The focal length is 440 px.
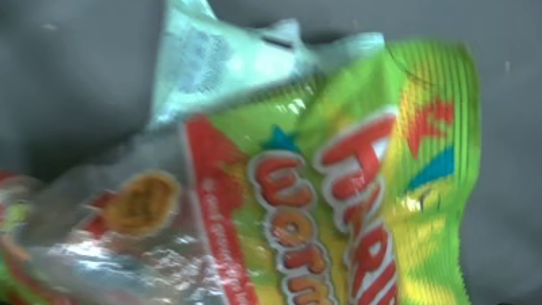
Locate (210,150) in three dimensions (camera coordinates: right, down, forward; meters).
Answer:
(-0.019, -0.001, 0.138)

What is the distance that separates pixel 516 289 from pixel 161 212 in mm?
154

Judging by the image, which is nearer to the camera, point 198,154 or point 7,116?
point 198,154

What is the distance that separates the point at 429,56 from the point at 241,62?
5.9 centimetres

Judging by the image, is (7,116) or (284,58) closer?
(284,58)

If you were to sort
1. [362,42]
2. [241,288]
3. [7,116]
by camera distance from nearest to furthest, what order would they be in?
1. [241,288]
2. [362,42]
3. [7,116]

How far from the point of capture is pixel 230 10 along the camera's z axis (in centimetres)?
18.1

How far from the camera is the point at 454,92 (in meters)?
0.12

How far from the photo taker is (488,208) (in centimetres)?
18.8

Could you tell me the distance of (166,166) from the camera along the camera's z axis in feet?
0.45

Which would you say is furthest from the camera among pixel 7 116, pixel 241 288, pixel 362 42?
pixel 7 116

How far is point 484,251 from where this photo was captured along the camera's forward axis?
0.615ft

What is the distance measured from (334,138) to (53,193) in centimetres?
8.9

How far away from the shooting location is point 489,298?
0.19 metres

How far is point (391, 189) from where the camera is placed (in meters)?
0.13

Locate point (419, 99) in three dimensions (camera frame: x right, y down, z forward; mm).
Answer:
(41, -15, 124)

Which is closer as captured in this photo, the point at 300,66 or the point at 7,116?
the point at 300,66

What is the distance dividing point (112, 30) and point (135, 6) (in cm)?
1.4

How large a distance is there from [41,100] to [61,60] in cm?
1.9

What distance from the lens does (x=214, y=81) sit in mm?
148

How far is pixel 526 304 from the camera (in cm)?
18.8

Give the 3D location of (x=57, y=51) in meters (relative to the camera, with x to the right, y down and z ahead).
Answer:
(-0.087, -0.041, 0.176)

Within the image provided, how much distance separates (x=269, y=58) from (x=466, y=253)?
0.12 metres
